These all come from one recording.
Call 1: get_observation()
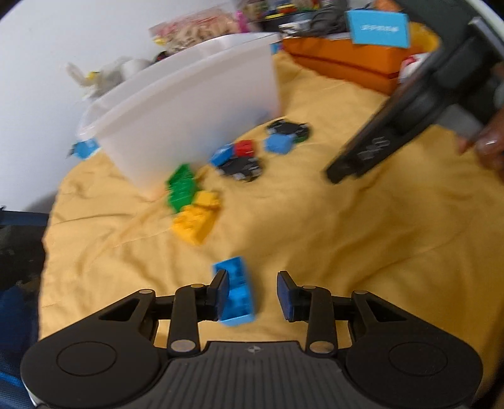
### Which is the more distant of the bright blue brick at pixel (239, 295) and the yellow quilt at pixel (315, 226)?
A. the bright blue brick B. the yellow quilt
B

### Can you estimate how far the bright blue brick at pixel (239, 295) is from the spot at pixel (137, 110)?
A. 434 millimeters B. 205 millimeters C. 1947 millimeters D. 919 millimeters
B

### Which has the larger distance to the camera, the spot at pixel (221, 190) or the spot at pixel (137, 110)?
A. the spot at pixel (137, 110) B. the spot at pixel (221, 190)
B

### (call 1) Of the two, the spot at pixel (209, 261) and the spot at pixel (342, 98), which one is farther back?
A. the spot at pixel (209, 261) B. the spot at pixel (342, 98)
B

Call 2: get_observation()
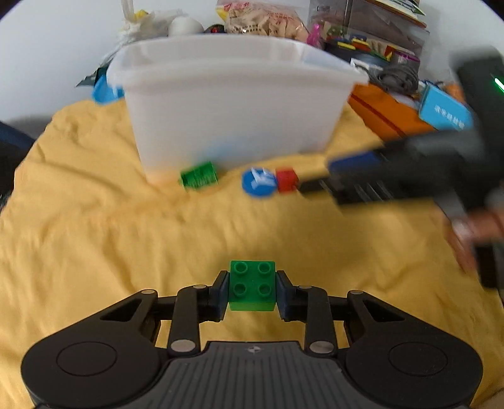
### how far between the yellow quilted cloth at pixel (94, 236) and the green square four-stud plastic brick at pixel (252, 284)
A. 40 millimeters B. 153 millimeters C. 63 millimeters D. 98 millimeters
B

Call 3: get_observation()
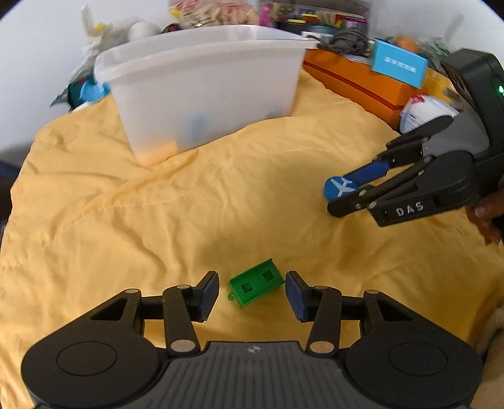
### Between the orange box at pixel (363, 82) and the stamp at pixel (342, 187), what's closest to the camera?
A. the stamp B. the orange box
A

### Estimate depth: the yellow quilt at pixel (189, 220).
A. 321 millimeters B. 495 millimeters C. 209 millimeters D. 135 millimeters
C

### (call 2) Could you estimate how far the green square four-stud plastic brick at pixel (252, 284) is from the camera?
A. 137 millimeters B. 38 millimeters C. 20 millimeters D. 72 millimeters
A

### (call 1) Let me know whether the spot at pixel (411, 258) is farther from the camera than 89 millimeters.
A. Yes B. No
A

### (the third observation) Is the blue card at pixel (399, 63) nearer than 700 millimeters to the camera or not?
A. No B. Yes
B

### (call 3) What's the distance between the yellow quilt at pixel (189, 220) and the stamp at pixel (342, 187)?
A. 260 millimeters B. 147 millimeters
B

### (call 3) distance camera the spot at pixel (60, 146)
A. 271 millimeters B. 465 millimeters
A

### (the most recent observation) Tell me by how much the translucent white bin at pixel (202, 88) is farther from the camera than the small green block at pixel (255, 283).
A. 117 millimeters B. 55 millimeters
B

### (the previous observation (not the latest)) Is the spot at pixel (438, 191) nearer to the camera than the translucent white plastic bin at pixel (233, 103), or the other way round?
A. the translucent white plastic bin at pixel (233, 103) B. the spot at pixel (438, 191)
B

